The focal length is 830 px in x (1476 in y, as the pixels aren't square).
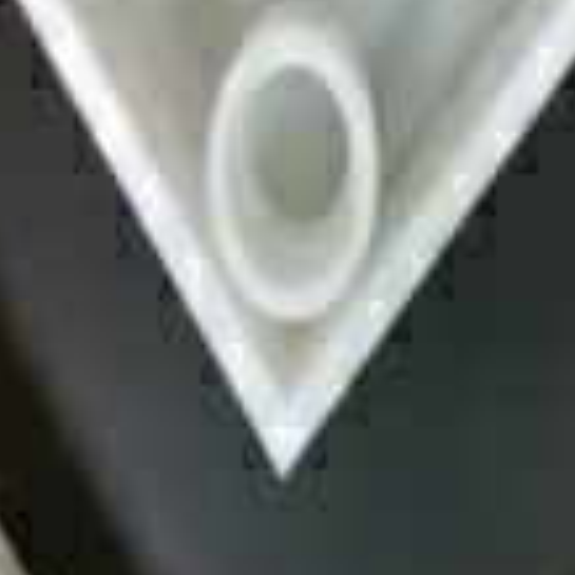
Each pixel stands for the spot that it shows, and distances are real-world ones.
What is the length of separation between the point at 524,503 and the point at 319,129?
0.071 m

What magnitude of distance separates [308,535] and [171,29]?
0.242ft

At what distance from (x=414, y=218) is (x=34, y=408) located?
0.094 meters

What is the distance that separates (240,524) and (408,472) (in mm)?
41

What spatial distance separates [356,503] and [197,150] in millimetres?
60

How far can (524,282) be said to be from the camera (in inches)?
7.40

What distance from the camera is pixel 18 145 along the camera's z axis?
19.0cm

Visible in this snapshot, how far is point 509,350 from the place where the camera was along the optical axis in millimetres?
191

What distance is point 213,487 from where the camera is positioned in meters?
0.201

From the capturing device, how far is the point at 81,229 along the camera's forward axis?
0.193m

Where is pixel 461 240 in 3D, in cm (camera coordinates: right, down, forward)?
(4.0, -0.6, 18.7)

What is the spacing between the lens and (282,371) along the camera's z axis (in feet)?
0.552

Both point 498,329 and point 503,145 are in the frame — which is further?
point 498,329

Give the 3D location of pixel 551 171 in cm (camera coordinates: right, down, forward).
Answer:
(6.0, -1.5, 18.4)

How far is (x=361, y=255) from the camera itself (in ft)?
0.534

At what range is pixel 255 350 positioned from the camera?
0.542ft

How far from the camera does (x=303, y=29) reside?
0.160 m

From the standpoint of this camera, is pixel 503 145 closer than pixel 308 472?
Yes

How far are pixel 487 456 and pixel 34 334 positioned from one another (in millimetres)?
106

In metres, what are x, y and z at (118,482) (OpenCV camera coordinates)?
(-0.039, 0.026, 0.202)

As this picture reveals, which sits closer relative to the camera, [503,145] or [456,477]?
[503,145]
